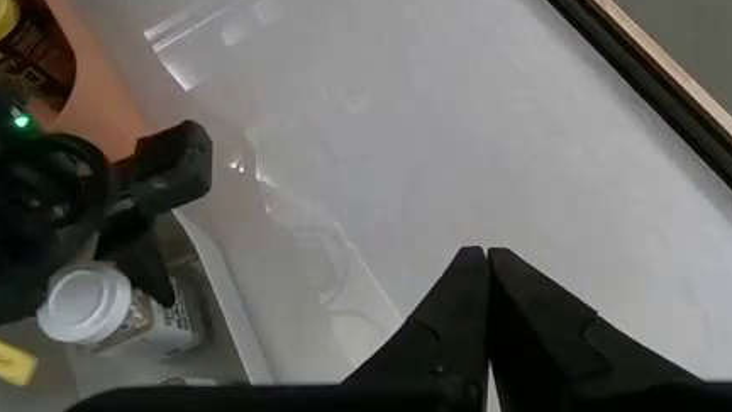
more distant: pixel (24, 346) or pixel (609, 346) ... Pixel (24, 346).
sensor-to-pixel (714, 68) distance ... 125.2 centimetres.
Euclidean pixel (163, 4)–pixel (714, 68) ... 128.5 centimetres.
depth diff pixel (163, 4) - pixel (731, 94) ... -70.2 centimetres.
